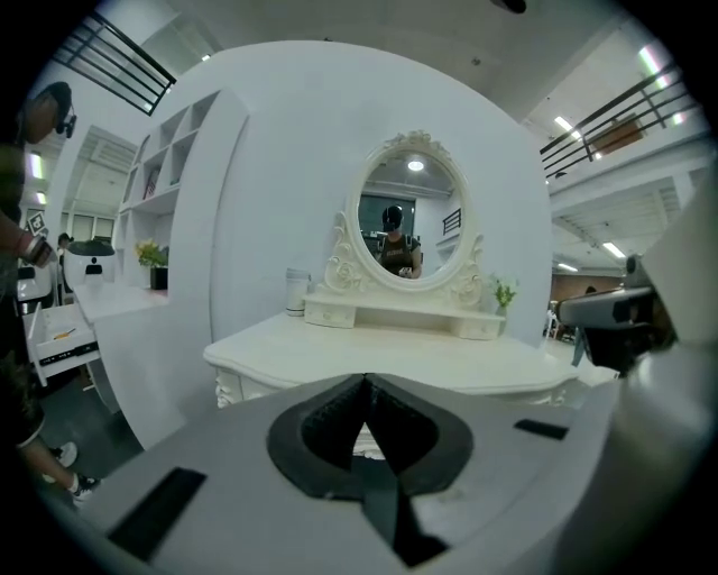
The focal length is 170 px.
the surface at (484,161) camera range (cm)	62.1
depth to the surface at (323,213) (cm)	67.8
the surface at (506,374) z distance from camera (cm)	29.2
the surface at (497,310) camera distance (cm)	60.8
the surface at (348,176) depth estimate (cm)	66.0
the surface at (458,266) range from camera (cm)	63.0
the surface at (438,336) depth (from camera) (cm)	56.3
